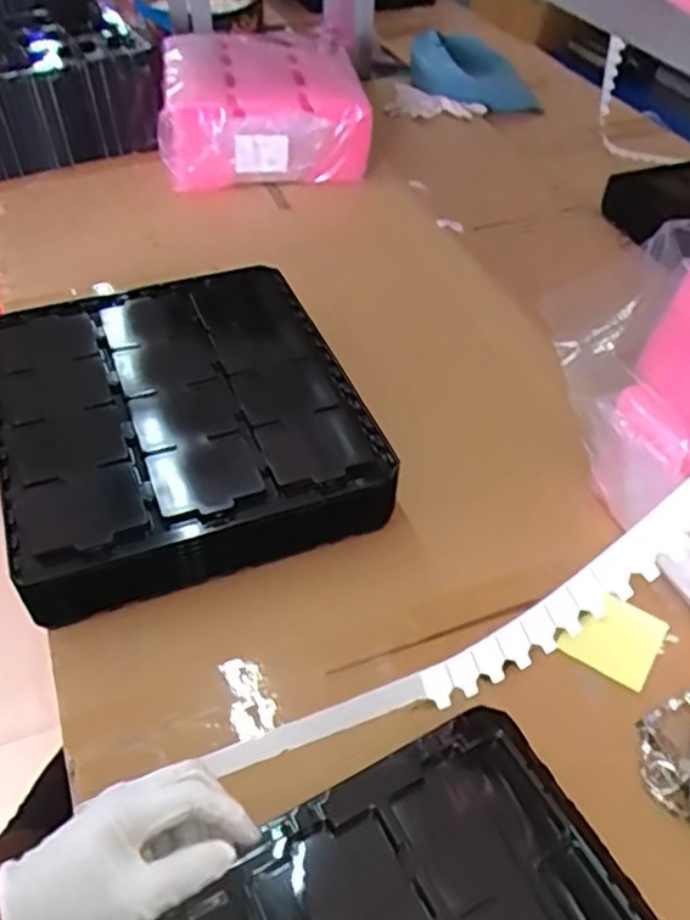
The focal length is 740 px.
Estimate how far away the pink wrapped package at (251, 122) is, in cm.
118.6
